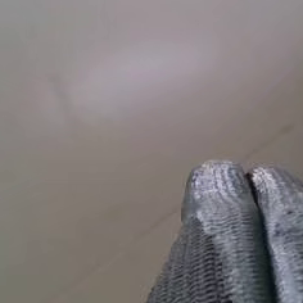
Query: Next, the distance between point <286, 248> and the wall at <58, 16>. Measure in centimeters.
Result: ~23.2 cm
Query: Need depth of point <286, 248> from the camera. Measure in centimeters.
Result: ~6.6 cm
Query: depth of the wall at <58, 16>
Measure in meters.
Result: ~0.274 m
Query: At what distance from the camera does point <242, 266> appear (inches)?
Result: ~2.5 in
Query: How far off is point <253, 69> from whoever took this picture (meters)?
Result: ~0.361 m
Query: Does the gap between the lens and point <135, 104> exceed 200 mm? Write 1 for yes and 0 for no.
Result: 1
